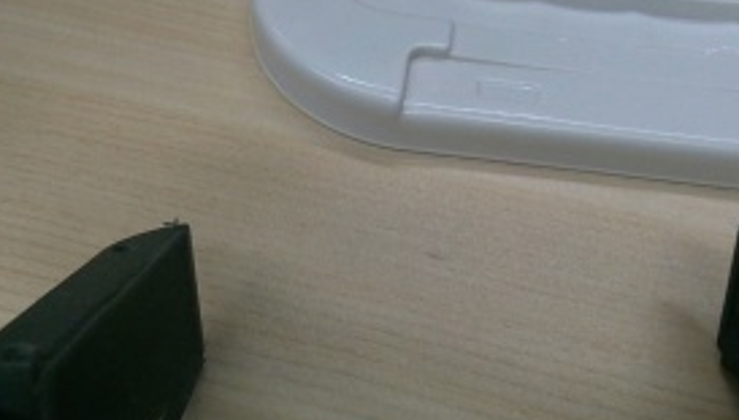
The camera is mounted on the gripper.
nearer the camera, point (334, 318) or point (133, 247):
point (133, 247)
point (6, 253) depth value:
4.4 in
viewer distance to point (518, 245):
4.2 in
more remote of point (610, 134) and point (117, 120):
point (117, 120)
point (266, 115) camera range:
4.9 in
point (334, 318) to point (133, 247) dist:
1.5 in
